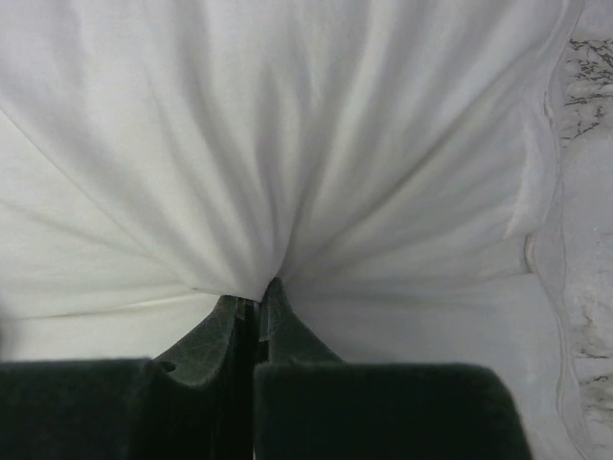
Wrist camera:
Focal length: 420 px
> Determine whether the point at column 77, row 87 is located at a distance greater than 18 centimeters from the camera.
No
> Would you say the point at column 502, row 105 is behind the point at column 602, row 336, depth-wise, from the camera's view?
No
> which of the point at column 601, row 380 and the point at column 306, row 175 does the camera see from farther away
point at column 601, row 380
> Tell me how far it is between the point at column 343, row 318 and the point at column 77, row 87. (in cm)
13.9
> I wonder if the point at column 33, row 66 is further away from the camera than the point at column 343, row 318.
No
